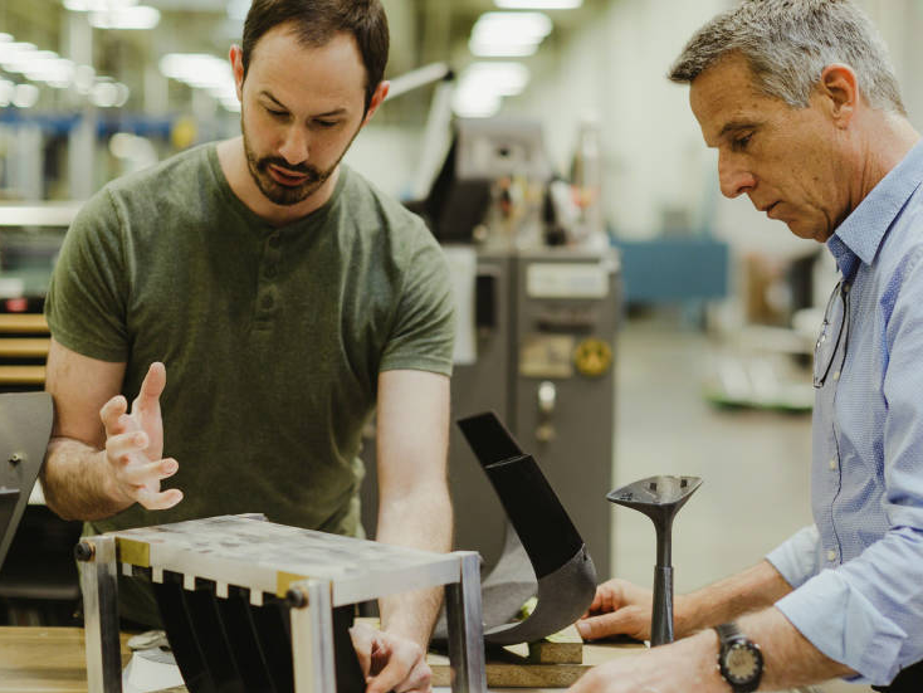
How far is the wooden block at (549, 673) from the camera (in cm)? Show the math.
Edge pixels: (431, 662), (644, 648)
Real span ≈ 24.4 cm
Span in the image = √((644 - 431)² + (662 - 648)²) = 213 px
Focal length ≈ 1110 px
Depth = focal length × real span / span in the image = 1110 × 24.4 / 213 = 127.2 cm
